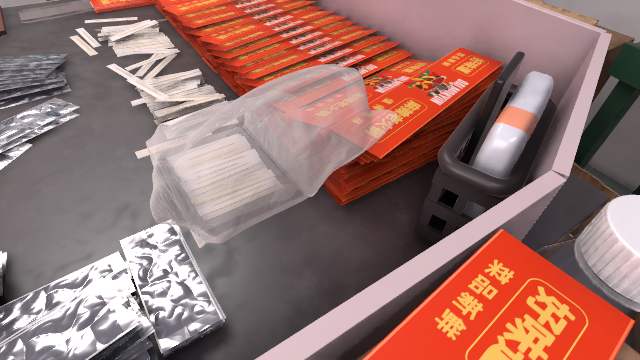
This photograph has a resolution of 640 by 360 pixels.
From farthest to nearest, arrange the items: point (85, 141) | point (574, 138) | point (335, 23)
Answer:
point (335, 23) → point (85, 141) → point (574, 138)

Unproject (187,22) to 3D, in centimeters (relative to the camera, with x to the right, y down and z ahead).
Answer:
(-22.5, -26.8, 62.2)

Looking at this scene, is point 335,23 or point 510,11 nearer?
point 510,11

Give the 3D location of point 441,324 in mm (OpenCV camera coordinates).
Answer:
(45, 54, 137)

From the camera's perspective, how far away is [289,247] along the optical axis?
33.7 centimetres

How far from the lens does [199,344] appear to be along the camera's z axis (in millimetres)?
272

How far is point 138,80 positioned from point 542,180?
20.07 inches

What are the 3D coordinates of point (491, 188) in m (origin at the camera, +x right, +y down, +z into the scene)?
(0.126, 0.006, 0.269)

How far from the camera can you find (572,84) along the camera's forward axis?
363mm

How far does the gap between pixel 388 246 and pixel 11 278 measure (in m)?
0.32

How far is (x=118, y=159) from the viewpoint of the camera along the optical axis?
0.41 m

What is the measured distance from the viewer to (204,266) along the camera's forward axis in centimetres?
31.9

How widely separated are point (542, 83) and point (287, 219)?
0.837 ft

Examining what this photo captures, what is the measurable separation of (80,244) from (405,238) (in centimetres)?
29.8

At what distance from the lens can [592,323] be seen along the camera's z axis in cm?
14.0

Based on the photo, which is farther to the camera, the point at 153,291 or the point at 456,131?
the point at 456,131

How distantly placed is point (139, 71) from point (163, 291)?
0.39 metres

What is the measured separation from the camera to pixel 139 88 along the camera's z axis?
0.51 meters

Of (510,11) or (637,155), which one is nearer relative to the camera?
(510,11)

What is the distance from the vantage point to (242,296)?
301mm

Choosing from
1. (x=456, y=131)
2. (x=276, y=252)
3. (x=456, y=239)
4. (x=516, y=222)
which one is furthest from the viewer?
(x=276, y=252)

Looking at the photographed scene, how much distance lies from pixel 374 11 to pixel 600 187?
0.64 meters

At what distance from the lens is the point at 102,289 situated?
9.99 inches
